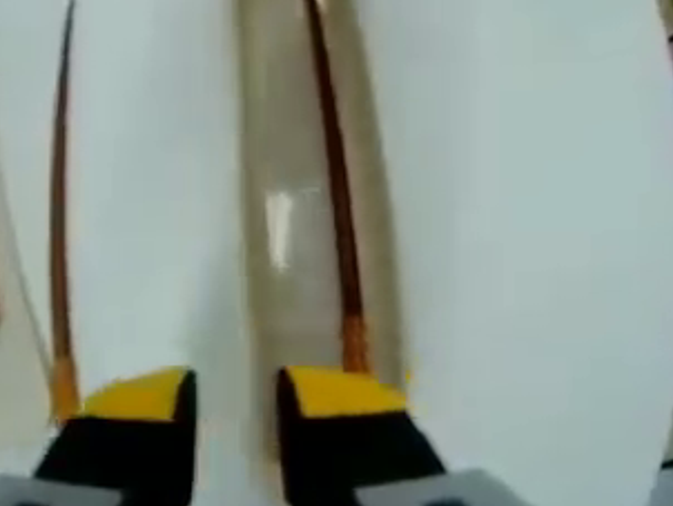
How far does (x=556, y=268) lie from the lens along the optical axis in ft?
0.616

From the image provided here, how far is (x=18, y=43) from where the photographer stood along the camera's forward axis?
16.4cm

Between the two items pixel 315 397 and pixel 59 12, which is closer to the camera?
pixel 315 397

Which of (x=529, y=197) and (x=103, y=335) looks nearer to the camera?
(x=103, y=335)

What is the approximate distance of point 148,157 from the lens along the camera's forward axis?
16.8 centimetres

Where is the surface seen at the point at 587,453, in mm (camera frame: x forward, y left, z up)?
(182, -120, -97)

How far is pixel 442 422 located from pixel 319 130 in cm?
12.5

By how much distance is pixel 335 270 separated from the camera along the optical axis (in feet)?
0.565

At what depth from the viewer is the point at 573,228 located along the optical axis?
0.191 metres

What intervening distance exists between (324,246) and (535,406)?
0.115 m

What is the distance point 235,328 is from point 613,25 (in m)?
0.255

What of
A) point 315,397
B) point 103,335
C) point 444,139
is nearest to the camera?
point 315,397

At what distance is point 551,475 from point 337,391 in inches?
5.84

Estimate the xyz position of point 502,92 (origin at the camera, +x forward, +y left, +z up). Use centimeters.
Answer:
(19.4, -7.8, 6.8)

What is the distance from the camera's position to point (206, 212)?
0.170 metres

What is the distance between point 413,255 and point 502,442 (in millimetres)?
90

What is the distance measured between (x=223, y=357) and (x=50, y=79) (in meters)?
0.140

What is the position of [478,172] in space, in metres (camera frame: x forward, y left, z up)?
(0.187, -0.060, 0.031)

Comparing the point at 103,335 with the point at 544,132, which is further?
the point at 544,132

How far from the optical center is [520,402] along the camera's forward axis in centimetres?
17.9

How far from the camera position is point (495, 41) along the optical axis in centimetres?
19.7

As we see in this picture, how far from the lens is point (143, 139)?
169mm

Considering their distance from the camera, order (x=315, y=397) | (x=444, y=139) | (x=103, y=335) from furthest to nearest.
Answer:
(x=444, y=139) > (x=103, y=335) > (x=315, y=397)
